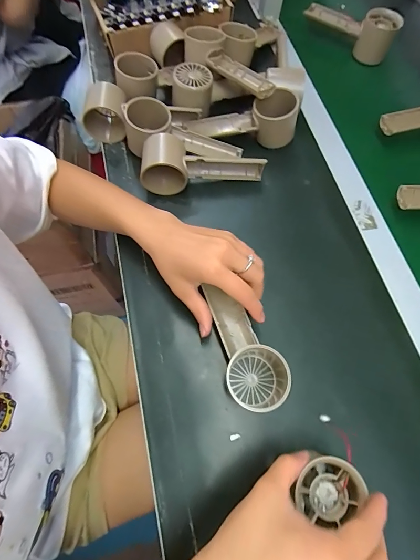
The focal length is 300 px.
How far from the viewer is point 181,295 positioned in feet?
0.992

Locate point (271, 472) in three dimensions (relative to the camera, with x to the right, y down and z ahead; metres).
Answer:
(0.047, 0.146, 0.231)

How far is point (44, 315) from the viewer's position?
0.328m

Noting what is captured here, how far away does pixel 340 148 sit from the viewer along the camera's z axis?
444mm

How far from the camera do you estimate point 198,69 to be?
0.415 m

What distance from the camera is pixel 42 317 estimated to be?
0.325 m

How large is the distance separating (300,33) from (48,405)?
705 millimetres

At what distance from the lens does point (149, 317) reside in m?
0.344

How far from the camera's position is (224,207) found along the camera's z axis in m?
0.404

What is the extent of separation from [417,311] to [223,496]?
0.290 metres

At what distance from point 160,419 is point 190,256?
0.565 ft

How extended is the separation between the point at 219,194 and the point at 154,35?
0.265 metres

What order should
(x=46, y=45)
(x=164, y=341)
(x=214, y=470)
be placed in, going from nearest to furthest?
(x=214, y=470), (x=164, y=341), (x=46, y=45)

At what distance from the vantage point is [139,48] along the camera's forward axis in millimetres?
454

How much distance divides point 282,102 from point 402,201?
0.199 m

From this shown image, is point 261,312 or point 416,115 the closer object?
point 261,312

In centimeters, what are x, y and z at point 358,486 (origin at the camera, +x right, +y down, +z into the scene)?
(11.8, 16.4, 23.9)

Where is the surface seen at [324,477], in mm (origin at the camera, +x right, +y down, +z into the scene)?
(93, 160, 245)

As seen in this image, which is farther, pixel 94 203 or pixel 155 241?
pixel 94 203

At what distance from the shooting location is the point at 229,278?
27.3 cm

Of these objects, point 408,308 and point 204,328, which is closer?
point 204,328

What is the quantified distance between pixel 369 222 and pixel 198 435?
0.334 m

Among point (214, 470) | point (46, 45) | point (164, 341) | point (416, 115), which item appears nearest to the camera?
point (214, 470)
